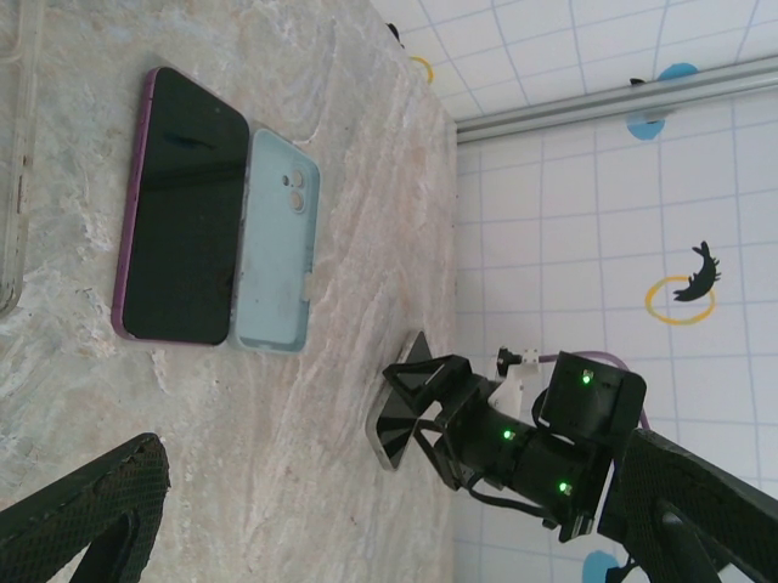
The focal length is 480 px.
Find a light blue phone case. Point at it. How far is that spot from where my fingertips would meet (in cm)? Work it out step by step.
Where the fingertips would meet: at (394, 457), depth ≈ 9.6 cm
Light blue phone case: at (271, 306), depth ≈ 33.2 cm
Ahead = object depth − fingertip depth = 33.2 − 9.6 = 23.6 cm
Right of the fingertips ≈ -8.2 cm
Down from the fingertips ≈ -2.4 cm
Total distance = √(ahead² + right² + down²) = √(23.6² + (-8.2)² + (-2.4)²) = 25.1 cm
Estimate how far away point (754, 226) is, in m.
0.61
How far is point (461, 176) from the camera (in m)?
0.80
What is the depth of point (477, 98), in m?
0.72
